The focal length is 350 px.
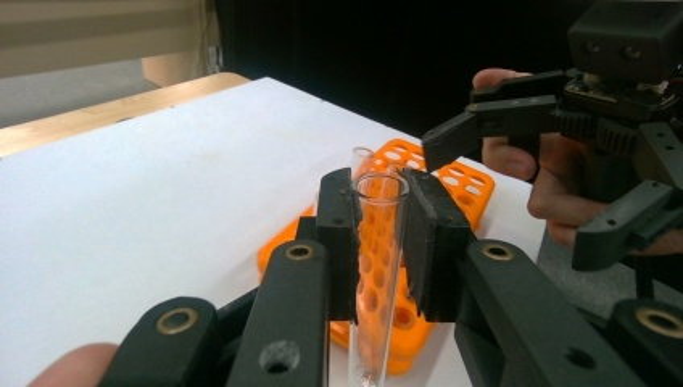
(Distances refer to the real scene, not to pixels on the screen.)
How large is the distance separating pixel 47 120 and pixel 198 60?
1.46 m

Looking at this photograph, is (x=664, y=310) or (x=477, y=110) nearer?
(x=664, y=310)

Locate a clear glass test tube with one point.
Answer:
[377,266]

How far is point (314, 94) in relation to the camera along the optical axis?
4.653 feet

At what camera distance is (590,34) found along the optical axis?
17.9cm

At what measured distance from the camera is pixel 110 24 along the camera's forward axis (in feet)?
4.67

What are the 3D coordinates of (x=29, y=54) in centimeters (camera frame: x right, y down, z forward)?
(-113.3, -50.8, 126.5)

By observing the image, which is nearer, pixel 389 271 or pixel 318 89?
pixel 389 271

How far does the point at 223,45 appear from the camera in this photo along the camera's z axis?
1429mm

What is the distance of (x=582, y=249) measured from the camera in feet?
0.43

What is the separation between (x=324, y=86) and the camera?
4.497 feet

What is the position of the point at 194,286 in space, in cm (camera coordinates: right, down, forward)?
(-11.5, 7.2, 27.2)

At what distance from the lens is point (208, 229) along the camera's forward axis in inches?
12.62

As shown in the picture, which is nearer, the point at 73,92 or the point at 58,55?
the point at 58,55

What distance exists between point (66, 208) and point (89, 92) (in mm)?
2038

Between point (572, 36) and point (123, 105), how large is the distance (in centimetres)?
55.9

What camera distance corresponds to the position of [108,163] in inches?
14.67

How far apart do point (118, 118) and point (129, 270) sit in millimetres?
304
